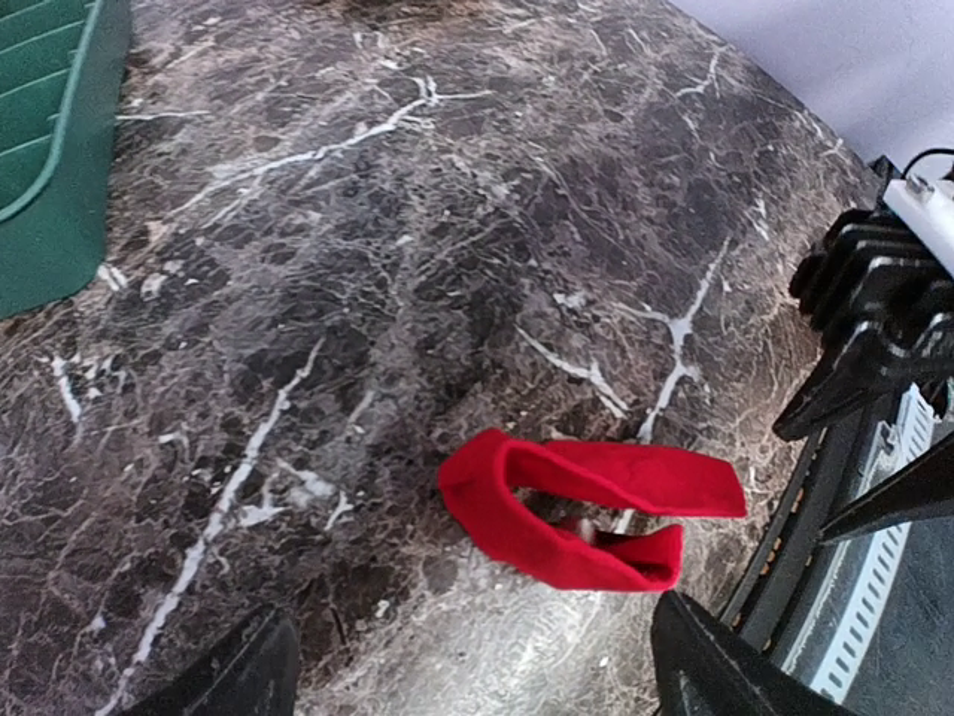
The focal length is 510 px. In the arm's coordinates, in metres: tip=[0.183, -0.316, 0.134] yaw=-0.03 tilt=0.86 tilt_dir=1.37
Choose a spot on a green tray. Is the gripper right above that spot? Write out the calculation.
Green tray: pixel (51, 245)
Spot straight below the gripper: (416, 601)
Error right in the image ≈ -0.178 m
Error up in the image ≈ 0.132 m
Image right, in the arm's axes = (cos(yaw), sin(yaw)) = (cos(-0.03), sin(-0.03)) = (1.000, -0.030)
Image up, in the arm's axes = (-sin(yaw), cos(yaw)) = (0.030, 1.000)
Move = error right × image right + error up × image up = -0.178 × (1.000, -0.030) + 0.132 × (0.030, 1.000) = (-0.174, 0.137) m
New position = tip + move = (0.183, -0.316) + (-0.174, 0.137) = (0.009, -0.179) m
Distance to move = √((-0.174)² + 0.137²) = 0.221 m
Lined up (within 0.02 m)? 0.221 ≥ 0.02, so no
